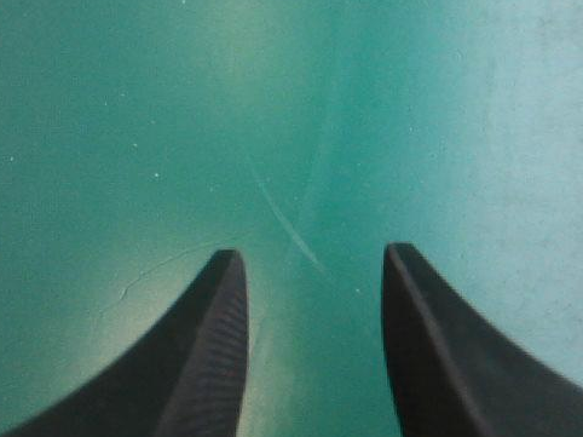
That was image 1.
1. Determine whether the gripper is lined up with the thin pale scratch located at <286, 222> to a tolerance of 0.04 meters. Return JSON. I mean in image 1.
{"estimate": false}
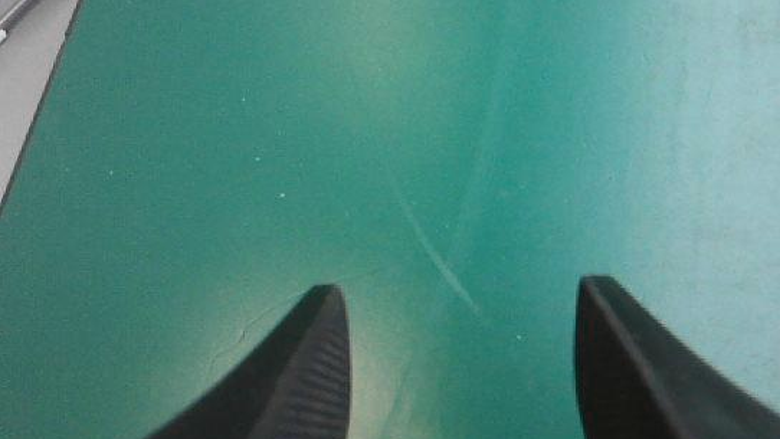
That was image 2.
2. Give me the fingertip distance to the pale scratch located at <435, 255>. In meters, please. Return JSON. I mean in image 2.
{"estimate_m": 0.139}
